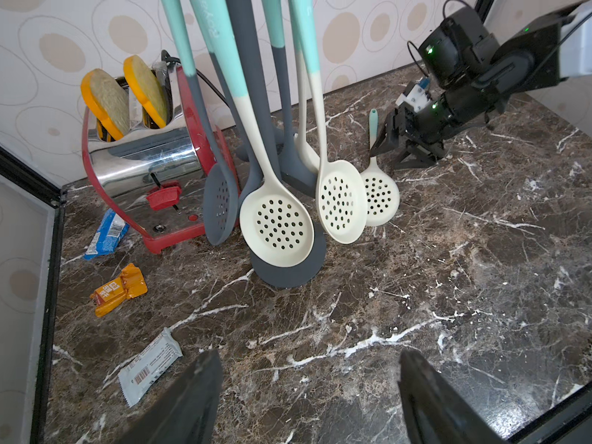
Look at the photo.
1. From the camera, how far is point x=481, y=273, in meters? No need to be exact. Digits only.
0.40
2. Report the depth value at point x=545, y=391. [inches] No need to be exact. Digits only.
12
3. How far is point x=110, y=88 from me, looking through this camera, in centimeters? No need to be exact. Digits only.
40
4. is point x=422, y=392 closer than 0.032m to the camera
nope
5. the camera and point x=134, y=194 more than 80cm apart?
nope
